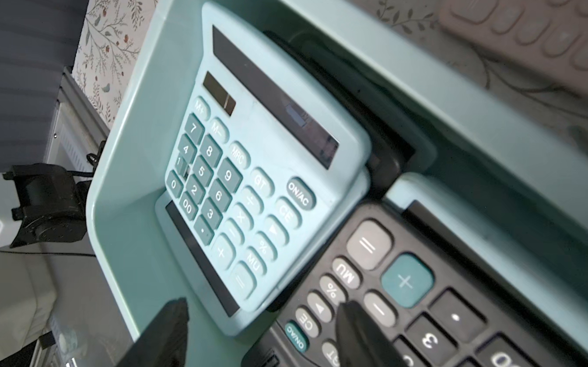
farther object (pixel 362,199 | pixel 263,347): Pixel 263,347
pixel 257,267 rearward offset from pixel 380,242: 4 cm
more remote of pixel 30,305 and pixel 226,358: Pixel 30,305
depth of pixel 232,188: 18 cm
